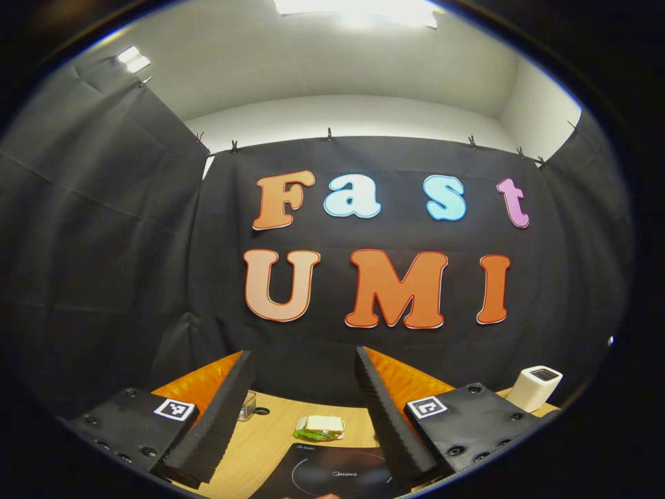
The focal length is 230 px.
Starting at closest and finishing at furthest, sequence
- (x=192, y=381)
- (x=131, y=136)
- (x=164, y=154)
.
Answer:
(x=192, y=381) < (x=131, y=136) < (x=164, y=154)

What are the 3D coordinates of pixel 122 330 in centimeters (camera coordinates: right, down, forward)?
(-62.0, 28.6, 39.8)

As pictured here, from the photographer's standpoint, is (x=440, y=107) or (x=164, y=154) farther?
(x=440, y=107)

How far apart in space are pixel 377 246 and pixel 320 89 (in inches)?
91.02

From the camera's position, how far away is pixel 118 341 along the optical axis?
1.208 ft

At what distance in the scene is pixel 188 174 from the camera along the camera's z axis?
0.82 meters

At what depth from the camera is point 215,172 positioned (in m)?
0.93

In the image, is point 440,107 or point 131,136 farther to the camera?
point 440,107

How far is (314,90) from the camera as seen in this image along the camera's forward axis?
6.155 feet

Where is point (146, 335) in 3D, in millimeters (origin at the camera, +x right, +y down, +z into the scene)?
(-600, 333, 486)

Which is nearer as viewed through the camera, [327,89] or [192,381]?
[192,381]

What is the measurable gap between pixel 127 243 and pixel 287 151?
806mm

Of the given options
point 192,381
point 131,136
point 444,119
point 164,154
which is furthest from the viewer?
point 444,119

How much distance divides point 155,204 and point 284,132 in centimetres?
160.4

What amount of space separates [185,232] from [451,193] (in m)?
1.10

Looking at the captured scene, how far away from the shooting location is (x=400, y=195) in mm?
778

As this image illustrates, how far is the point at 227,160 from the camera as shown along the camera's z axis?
0.95m

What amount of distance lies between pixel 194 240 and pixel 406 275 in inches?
33.97

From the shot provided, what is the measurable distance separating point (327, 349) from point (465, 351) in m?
0.50

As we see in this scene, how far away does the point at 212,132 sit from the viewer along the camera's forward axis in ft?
6.24

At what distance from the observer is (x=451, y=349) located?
0.62 metres

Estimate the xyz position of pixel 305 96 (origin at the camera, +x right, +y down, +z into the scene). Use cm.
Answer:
(-21.1, -198.7, 195.8)

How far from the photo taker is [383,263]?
0.71m
